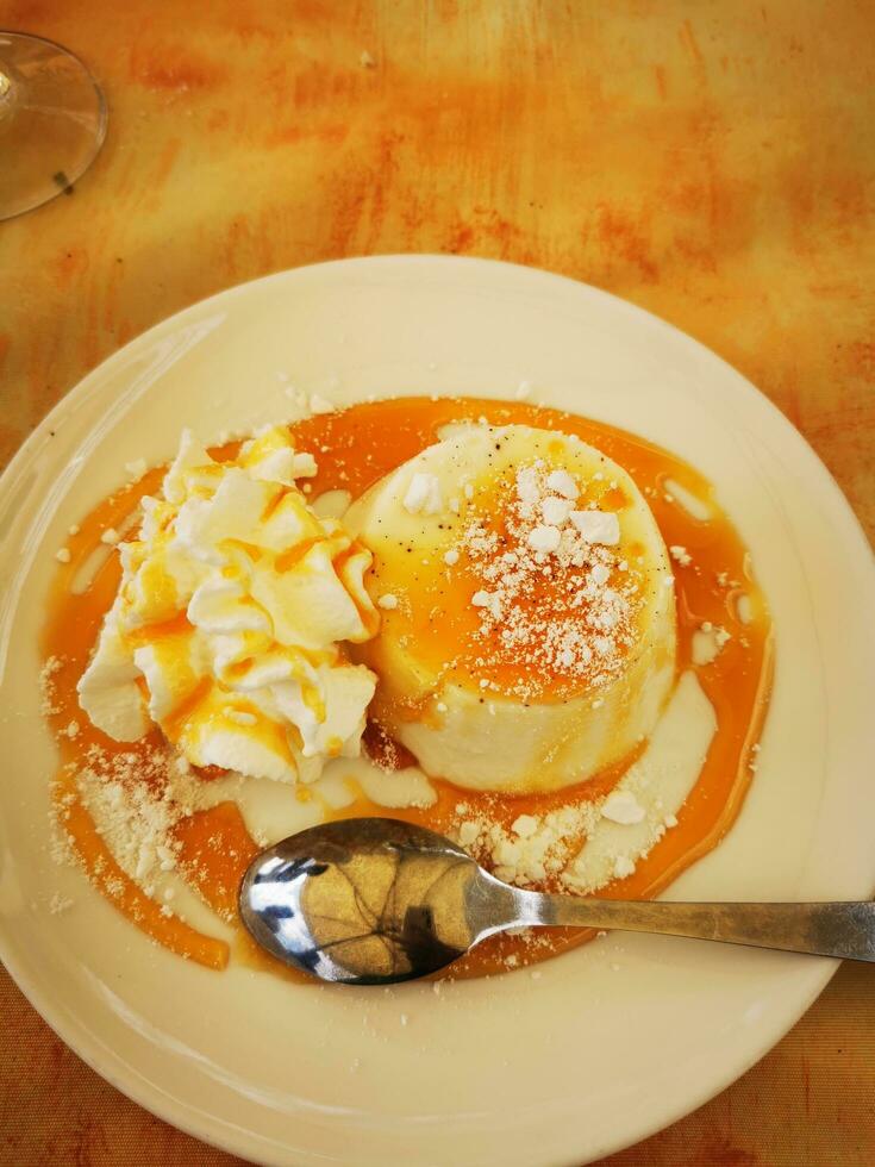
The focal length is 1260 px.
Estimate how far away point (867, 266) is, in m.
0.375
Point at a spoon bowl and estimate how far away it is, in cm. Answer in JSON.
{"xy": [370, 902], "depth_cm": 27.4}
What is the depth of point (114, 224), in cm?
38.2
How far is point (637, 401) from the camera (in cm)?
33.2
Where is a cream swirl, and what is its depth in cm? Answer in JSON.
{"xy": [238, 621], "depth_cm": 27.1}
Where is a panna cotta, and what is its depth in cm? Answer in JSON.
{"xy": [516, 610], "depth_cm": 28.5}
